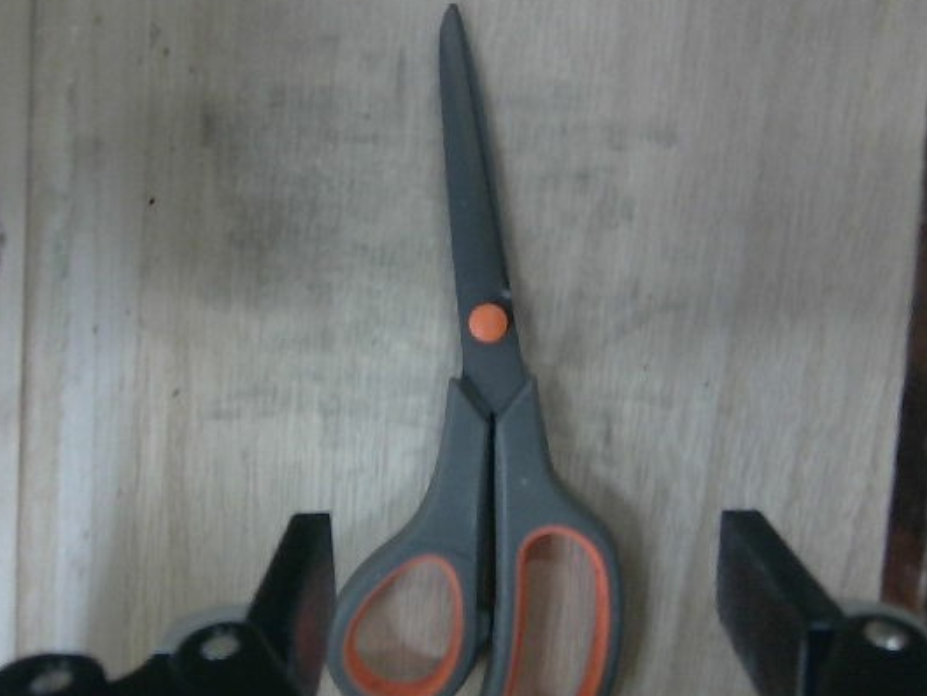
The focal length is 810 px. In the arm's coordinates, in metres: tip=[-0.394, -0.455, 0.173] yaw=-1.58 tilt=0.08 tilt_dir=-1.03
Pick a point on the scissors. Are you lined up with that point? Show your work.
Scissors: at (489, 398)
Where the gripper would land: (500, 535)
Gap right in the picture ≈ -0.001 m
Gap up in the picture ≈ 0.033 m
Picture right, in the arm's axes = (cos(yaw), sin(yaw)) = (cos(-1.58), sin(-1.58)) = (-0.009, -1.000)
Picture up, in the arm's axes = (-sin(yaw), cos(yaw)) = (1.000, -0.009)
Move = gap right · picture right + gap up · picture up = -0.001 · (-0.009, -1.000) + 0.033 · (1.000, -0.009) = (0.033, 0.001) m
Goal = tip + move = (-0.394, -0.455) + (0.033, 0.001) = (-0.361, -0.454) m
Distance to move = √(0.033² + 0.001²) = 0.033 m
Lined up (within 0.02 m)? 0.033 ≥ 0.02, so no
